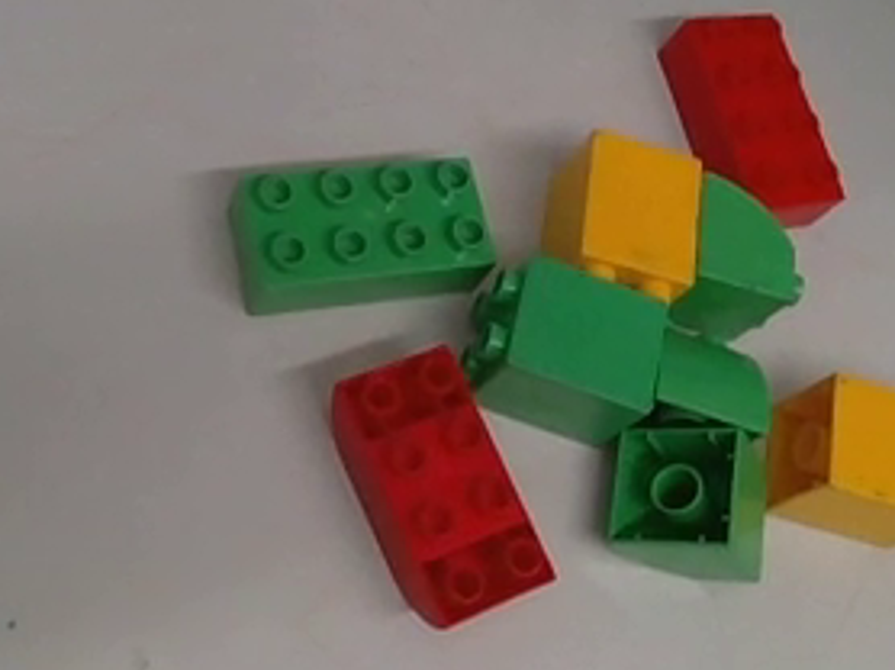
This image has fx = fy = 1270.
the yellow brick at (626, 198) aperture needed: 1.6 inches
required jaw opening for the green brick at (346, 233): 1.4 inches
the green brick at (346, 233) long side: 2.5 inches
